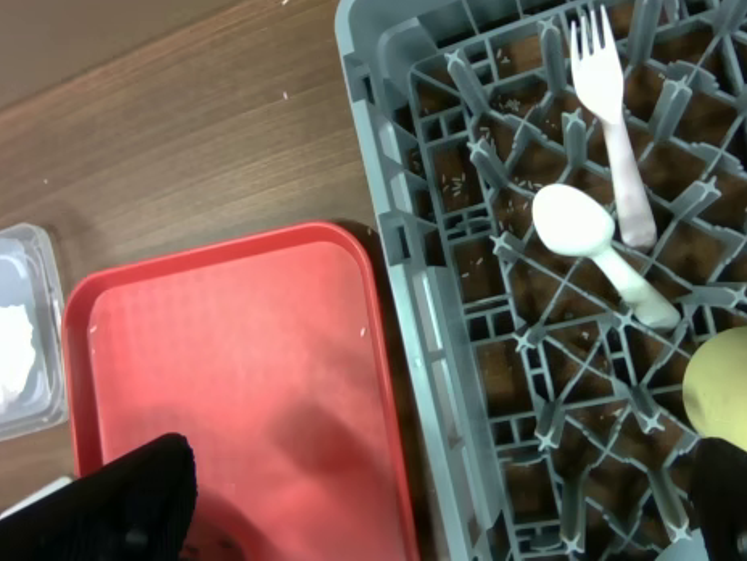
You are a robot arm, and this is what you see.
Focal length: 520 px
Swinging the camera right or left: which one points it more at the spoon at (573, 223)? right
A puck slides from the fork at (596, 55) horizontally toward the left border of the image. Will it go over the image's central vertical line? yes
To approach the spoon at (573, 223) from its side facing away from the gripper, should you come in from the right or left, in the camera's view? right
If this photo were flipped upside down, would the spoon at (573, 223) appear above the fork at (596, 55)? yes
